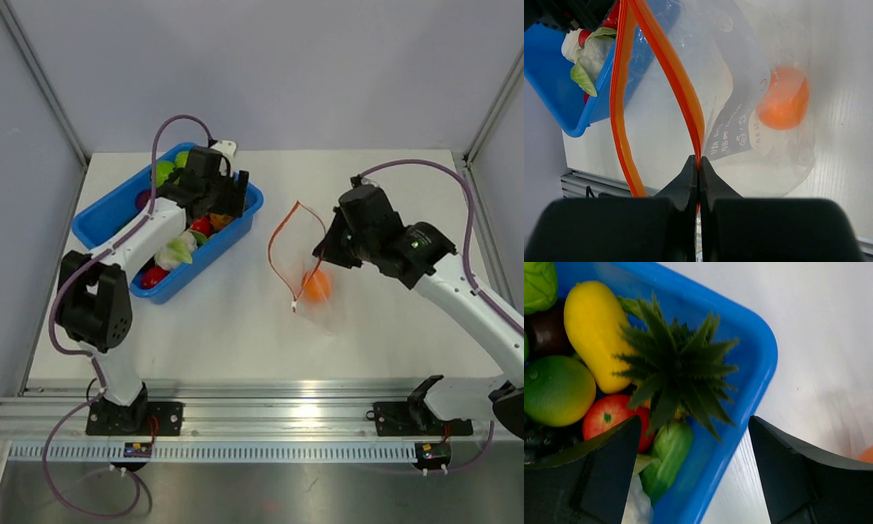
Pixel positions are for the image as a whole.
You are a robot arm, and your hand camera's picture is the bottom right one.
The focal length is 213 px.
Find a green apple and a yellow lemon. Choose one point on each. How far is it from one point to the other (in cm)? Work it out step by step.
Green apple: at (554, 390), depth ≈ 20.0 cm
Yellow lemon: at (592, 327), depth ≈ 21.5 cm
Difference across the image ≈ 7.1 cm
Depth difference = 21.5 - 20.0 = 1.5 cm
Straight-line distance = √(difference across the image² + depth difference²) = √(7.1² + 1.5²) = 7.3 cm
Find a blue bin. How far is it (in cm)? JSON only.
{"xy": [753, 371], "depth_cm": 18.3}
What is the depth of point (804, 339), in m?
0.30
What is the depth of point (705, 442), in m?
0.21
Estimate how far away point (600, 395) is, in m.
0.25
